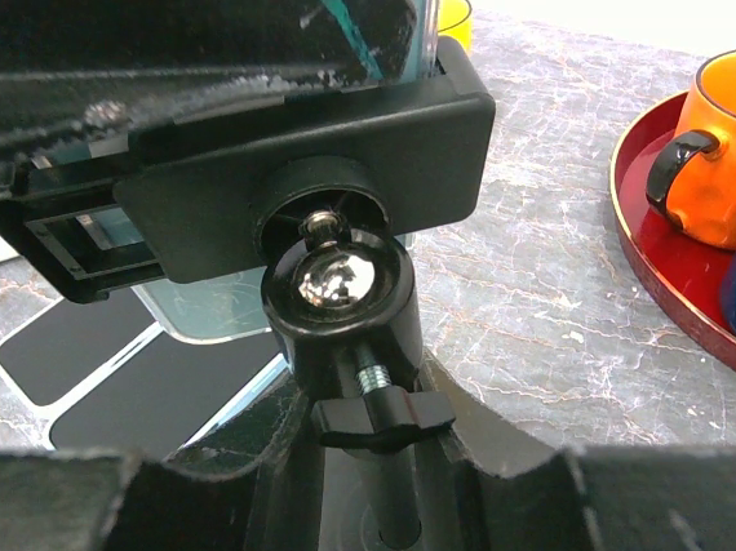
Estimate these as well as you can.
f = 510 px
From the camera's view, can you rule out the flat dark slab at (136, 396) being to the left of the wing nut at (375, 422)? No.
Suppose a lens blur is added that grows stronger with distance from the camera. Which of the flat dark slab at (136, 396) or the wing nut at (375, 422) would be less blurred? The wing nut.
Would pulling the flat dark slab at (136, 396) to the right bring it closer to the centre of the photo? Yes.
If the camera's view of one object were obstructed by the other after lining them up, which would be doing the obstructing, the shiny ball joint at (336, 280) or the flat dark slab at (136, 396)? The shiny ball joint.
